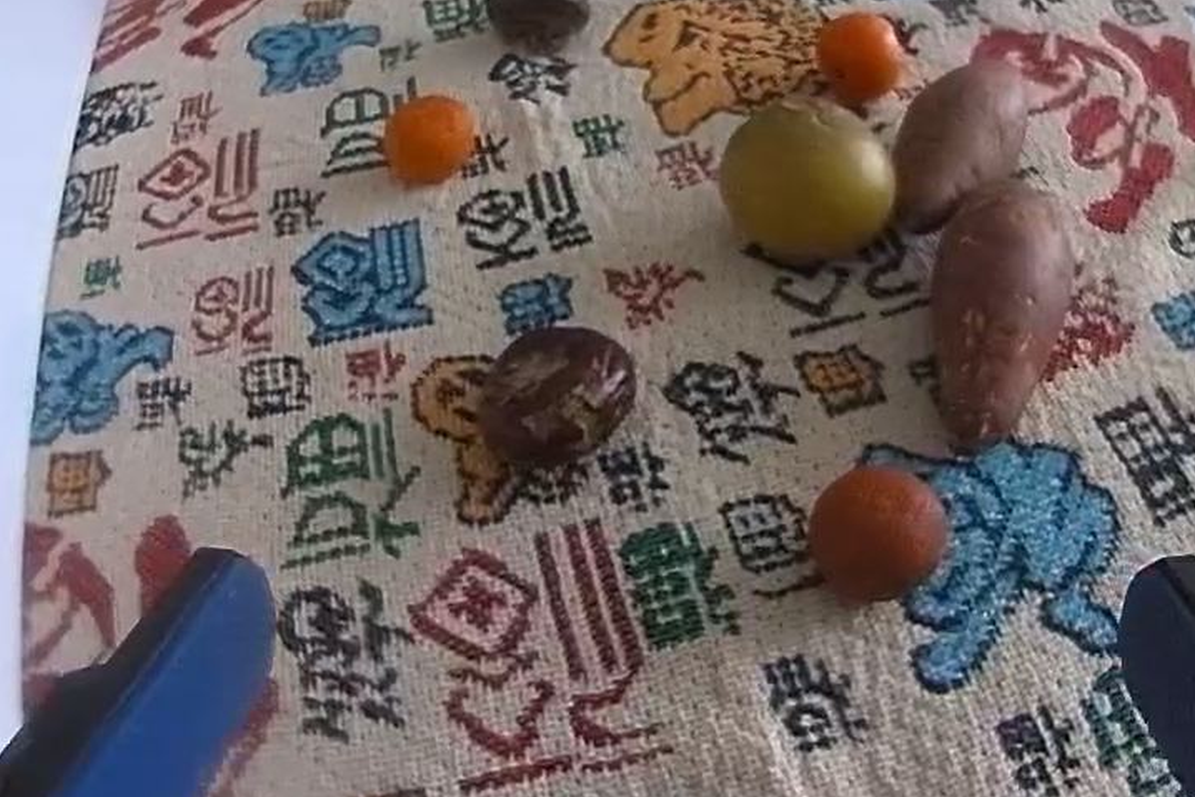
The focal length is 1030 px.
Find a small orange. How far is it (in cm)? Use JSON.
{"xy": [876, 531], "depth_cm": 22.7}
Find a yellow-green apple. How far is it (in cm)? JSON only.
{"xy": [808, 180], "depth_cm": 29.3}
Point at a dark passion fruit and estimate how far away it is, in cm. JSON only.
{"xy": [555, 393], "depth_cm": 25.4}
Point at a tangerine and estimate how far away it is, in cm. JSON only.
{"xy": [857, 55], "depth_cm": 36.3}
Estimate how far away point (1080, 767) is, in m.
0.204
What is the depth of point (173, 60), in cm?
42.0
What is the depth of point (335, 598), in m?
0.242
